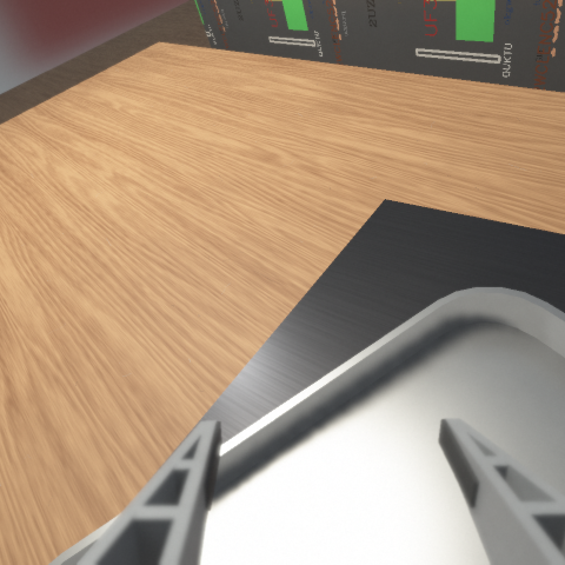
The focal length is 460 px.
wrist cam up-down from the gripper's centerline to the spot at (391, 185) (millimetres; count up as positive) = +8
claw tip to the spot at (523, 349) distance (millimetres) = 178
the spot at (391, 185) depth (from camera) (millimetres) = 370
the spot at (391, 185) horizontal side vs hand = right
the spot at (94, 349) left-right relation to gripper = left
